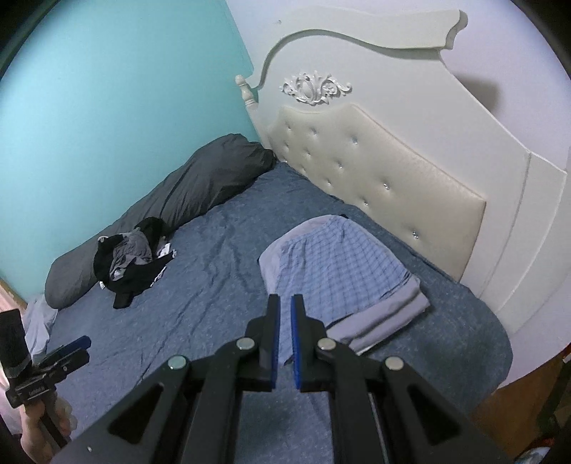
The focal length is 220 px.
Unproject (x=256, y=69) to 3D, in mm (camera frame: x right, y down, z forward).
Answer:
(-119, -742, 702)

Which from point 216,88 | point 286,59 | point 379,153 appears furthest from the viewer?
point 216,88

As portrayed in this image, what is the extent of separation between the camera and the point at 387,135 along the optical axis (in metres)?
0.387

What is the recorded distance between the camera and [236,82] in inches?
38.88

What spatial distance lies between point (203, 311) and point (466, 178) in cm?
73.6

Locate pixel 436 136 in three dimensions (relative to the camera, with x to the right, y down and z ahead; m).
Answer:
(0.267, -0.192, 0.282)

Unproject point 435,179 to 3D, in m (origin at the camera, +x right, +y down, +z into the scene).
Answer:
(0.284, -0.124, 0.329)

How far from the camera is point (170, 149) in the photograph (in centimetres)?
107.7

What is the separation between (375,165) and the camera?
0.475m

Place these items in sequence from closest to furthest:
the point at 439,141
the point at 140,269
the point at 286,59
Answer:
the point at 439,141
the point at 286,59
the point at 140,269

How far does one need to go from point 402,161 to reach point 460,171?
13.6 cm

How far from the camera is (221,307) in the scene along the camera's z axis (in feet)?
2.021

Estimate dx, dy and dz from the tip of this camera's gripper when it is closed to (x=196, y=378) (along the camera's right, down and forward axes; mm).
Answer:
(-33, 11, -65)

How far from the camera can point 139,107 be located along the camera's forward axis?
0.861 meters

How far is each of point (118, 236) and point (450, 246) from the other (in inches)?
51.24

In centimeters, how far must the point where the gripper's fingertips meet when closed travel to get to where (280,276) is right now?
32.8

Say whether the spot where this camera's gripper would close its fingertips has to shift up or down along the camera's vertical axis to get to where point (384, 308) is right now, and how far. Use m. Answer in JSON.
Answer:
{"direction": "down", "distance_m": 0.062}

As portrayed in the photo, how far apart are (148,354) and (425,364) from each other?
0.754 meters

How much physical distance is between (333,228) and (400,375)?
438 millimetres

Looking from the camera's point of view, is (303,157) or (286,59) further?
(303,157)

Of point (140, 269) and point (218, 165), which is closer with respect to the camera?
point (140, 269)

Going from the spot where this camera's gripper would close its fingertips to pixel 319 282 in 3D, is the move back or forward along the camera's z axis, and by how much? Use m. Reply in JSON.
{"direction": "forward", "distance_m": 0.265}

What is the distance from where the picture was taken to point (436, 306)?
357mm

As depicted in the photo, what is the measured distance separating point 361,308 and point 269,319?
0.263 metres

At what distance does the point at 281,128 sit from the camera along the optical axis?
859 millimetres

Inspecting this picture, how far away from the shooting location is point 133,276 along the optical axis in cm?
78.9

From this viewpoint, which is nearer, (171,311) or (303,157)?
(171,311)
